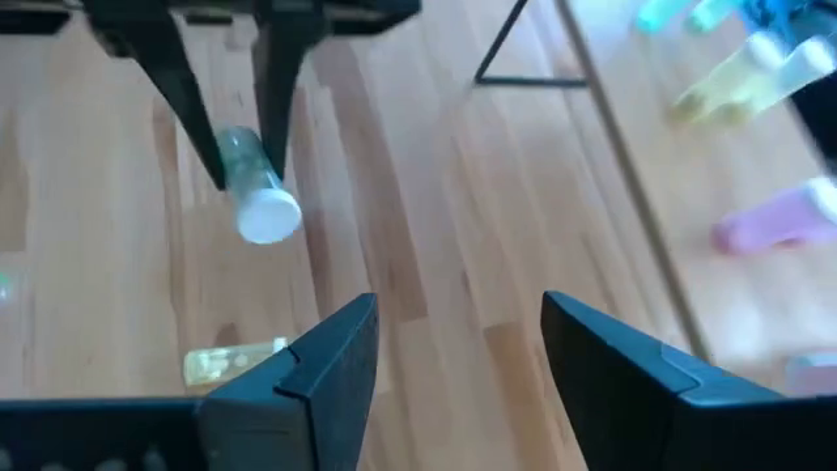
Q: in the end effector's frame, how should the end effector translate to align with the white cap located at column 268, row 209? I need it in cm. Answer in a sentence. Move 8.1cm left and 0.0cm up to align with the white cap located at column 268, row 209.
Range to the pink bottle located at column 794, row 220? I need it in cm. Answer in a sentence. The camera is 23.3cm from the pink bottle located at column 794, row 220.
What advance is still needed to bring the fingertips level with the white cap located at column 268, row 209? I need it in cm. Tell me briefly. Something like 8.5cm.
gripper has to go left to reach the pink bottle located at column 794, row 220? no
